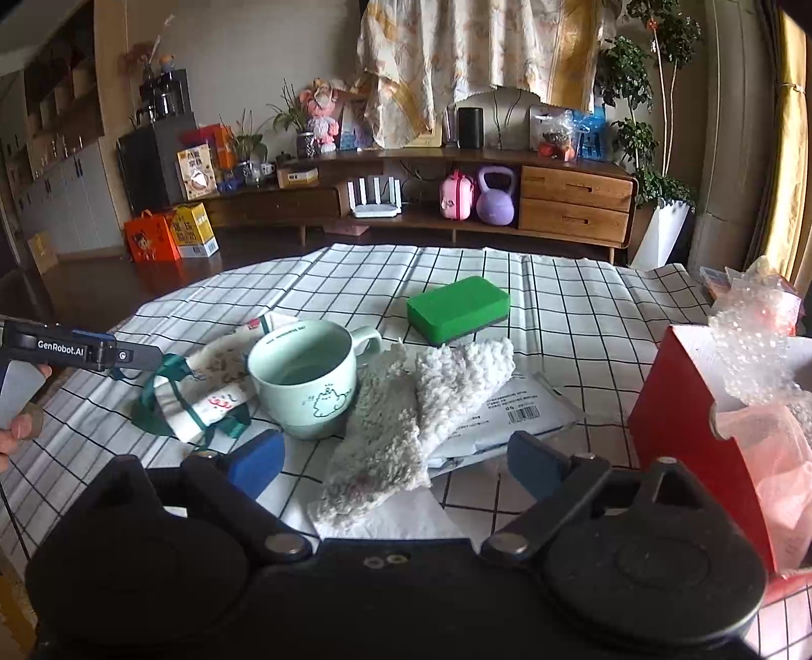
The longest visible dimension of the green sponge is 11.1cm.
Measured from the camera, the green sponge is 39.2cm away.
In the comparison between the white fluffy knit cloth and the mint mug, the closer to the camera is the white fluffy knit cloth.
